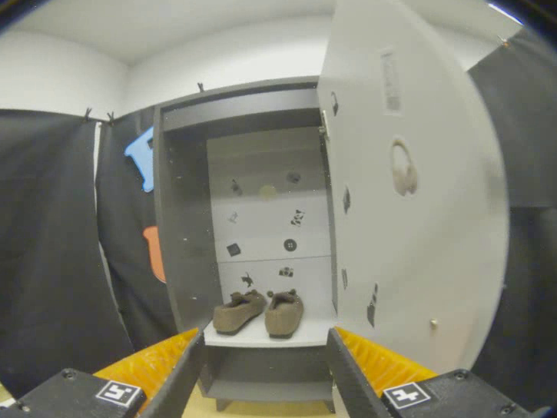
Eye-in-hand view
Relative to the camera, the grey shoe cabinet near (184, 217) sits at a depth of 57.0 centimeters.
The distance between the lens and the point at (195, 195) is 65.2 centimeters.
The depth of the point at (233, 220) is 76.7 centimeters.
